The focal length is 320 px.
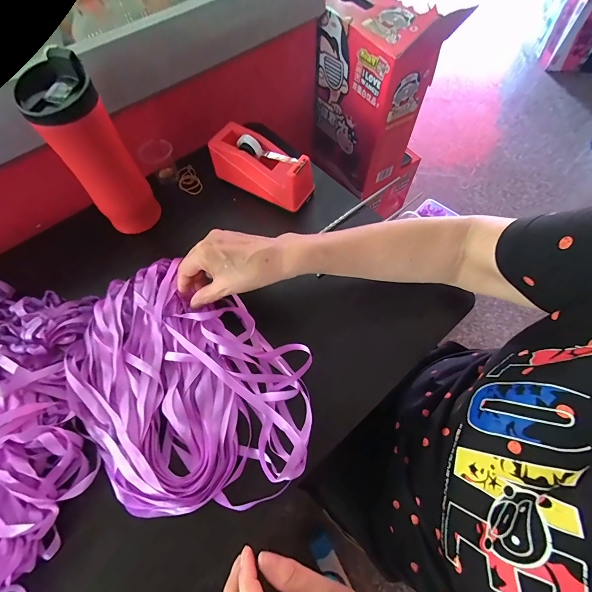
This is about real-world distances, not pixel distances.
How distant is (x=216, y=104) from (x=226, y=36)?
0.145m

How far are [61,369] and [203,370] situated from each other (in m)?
0.160

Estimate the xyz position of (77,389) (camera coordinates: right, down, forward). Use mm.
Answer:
(-235, 102, 345)

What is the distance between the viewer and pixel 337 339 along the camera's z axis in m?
0.525

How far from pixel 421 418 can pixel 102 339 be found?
404 mm

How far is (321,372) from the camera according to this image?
0.531 meters

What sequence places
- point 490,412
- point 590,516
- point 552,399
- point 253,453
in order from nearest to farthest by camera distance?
1. point 590,516
2. point 552,399
3. point 490,412
4. point 253,453

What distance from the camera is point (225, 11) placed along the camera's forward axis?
61.1cm

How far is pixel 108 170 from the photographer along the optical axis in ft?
1.264

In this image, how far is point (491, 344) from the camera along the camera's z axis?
1225 millimetres

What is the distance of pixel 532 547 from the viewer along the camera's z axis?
19.3 cm

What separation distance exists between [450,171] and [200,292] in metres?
1.683

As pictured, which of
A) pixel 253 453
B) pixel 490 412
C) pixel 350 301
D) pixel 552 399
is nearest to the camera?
pixel 552 399

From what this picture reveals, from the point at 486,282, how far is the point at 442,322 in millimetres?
123

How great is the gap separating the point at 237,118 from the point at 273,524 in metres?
1.107

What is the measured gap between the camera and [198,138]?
832mm

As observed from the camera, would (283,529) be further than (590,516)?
Yes

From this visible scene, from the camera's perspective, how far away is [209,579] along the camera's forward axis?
0.747m

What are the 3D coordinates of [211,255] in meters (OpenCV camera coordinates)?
(-0.087, -0.042, 0.331)

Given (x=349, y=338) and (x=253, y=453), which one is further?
(x=349, y=338)

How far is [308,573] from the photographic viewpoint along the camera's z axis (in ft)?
0.793

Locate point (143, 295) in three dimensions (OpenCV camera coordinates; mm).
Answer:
(-181, 0, 381)

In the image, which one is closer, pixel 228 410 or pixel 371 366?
pixel 228 410
